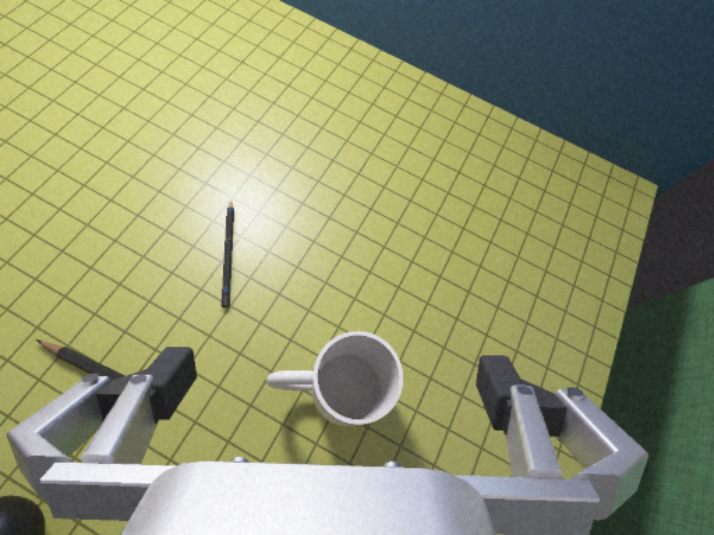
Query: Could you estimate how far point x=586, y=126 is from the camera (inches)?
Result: Around 19.5in.
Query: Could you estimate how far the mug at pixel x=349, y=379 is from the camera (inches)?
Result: Around 14.8in.
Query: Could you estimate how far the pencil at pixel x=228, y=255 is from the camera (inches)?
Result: Around 15.9in.
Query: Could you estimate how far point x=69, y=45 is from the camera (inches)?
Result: Around 19.2in.
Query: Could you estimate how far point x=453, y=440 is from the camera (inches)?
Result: Around 14.6in.
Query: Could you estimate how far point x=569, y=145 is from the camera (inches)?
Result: Around 20.5in.
